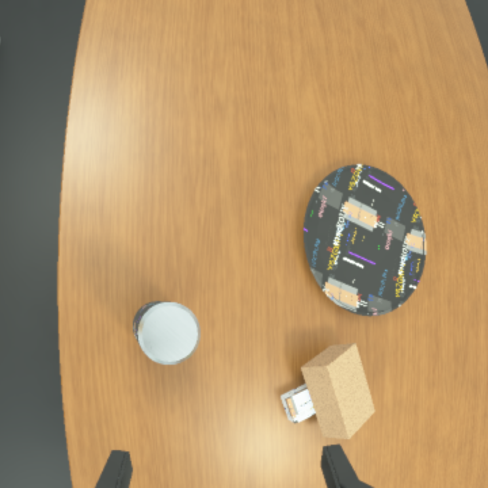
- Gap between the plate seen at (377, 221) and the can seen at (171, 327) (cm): 20cm
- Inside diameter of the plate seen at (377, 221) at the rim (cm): 24cm
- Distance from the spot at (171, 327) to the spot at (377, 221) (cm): 40cm
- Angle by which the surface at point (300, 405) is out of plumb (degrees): 90 degrees
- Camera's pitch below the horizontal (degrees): 70 degrees
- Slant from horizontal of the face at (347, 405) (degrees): 23 degrees
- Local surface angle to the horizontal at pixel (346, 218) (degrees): 0 degrees
